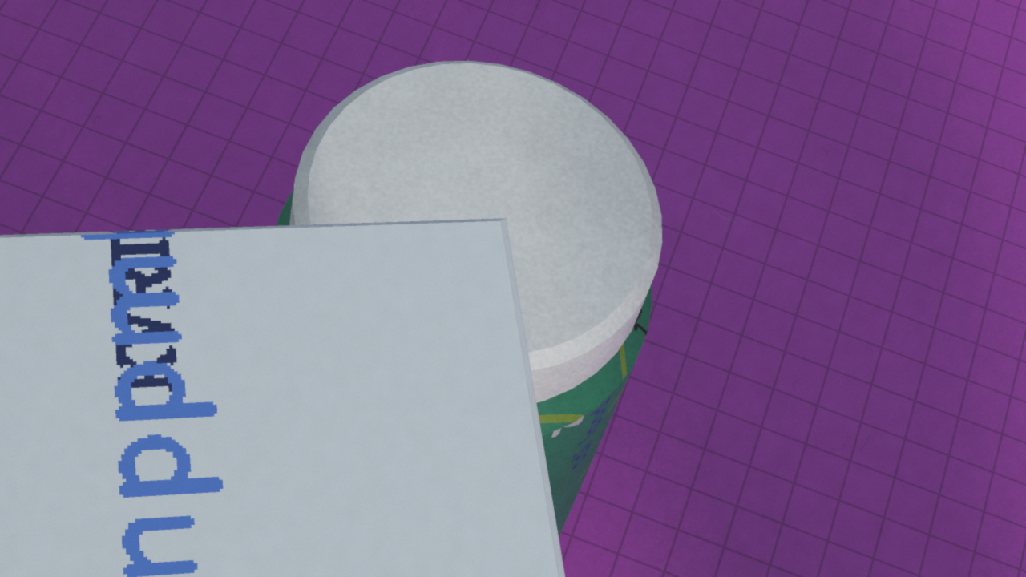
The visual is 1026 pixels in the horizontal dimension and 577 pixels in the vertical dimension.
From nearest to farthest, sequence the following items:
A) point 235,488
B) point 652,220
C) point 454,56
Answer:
point 235,488, point 652,220, point 454,56

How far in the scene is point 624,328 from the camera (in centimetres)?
29.8

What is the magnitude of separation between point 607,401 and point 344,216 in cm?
5.1

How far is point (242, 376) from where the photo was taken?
0.181 meters

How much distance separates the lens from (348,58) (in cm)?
47.0

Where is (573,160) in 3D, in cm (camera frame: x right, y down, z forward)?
(0.9, -1.9, 30.7)

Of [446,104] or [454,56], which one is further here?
[454,56]

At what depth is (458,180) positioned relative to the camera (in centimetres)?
30.2

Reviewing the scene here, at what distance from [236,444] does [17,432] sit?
1.9cm

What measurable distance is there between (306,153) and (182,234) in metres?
0.115

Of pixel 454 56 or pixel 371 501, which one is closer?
pixel 371 501

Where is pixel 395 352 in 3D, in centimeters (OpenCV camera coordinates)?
(-1.1, 0.6, 18.5)

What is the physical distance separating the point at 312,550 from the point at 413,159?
13.6 centimetres

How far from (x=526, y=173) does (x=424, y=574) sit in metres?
0.137

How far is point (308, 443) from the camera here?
0.179 meters

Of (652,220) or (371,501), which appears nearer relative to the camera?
(371,501)

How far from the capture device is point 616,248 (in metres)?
0.300

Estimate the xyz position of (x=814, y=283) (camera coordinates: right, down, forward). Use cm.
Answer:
(6.8, -0.1, 45.8)

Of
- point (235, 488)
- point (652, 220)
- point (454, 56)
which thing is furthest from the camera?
point (454, 56)

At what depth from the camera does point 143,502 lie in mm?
173

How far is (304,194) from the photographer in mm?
297

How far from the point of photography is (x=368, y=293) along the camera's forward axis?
0.615 feet

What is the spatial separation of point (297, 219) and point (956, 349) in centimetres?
20.8
